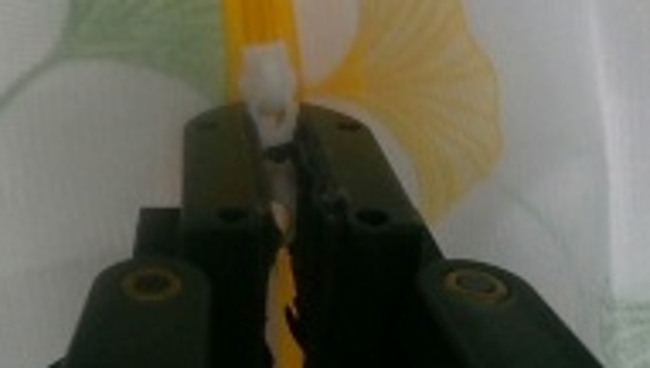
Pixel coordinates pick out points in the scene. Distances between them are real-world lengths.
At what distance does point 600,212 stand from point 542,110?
0.077 feet

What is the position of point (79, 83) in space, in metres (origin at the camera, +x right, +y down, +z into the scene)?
(-0.044, -0.018, 0.127)

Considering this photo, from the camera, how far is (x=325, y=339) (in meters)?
0.082

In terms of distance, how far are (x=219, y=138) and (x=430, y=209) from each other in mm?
60

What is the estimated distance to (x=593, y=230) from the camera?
15.7 centimetres

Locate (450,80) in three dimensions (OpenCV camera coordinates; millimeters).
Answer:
(24, -20, 148)

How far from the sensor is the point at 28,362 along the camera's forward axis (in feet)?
0.386

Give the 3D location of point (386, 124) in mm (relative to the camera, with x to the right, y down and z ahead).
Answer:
(11, -11, 144)

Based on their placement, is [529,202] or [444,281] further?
[529,202]

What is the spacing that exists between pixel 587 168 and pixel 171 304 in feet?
0.360

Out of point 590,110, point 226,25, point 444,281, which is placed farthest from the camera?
point 590,110

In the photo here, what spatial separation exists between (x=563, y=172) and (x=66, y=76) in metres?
0.097

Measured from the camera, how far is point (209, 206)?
0.081 m

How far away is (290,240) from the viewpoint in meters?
0.097

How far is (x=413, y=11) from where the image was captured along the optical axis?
14.6 cm

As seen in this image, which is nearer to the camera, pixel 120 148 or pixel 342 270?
pixel 342 270

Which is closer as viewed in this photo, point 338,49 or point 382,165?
point 382,165

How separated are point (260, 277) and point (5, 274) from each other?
0.210ft

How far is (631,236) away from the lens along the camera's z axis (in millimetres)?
160

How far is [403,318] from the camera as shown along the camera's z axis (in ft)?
0.267

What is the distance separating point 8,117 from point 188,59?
3.4cm

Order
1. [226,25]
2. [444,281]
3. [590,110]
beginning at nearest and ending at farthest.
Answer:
[444,281], [226,25], [590,110]

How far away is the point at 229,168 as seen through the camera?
0.292ft
